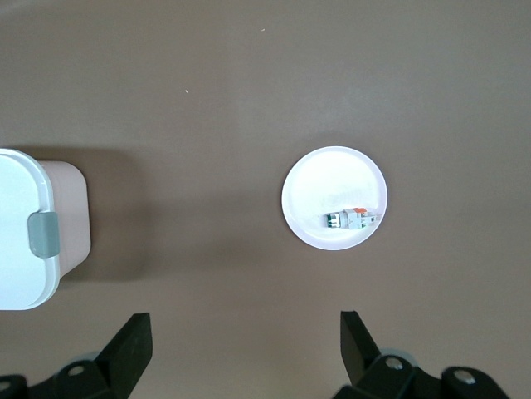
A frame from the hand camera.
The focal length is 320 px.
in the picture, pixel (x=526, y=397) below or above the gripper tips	Below.
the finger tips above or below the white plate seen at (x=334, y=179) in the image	Below.
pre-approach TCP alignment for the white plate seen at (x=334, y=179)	Right by 13.5 cm, up by 5.0 cm.
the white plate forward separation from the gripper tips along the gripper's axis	41.7 cm.
